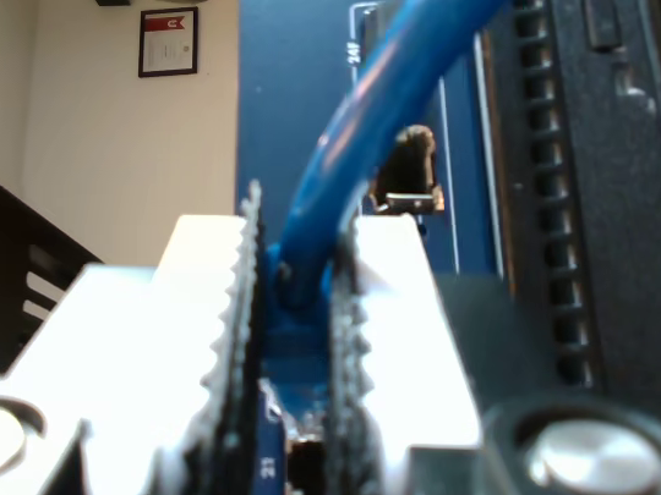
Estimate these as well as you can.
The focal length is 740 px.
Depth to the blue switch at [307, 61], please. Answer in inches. 6.3
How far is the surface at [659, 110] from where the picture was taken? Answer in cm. 13.5
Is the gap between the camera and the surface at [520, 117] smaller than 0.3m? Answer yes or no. Yes
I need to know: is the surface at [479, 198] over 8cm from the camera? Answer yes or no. Yes
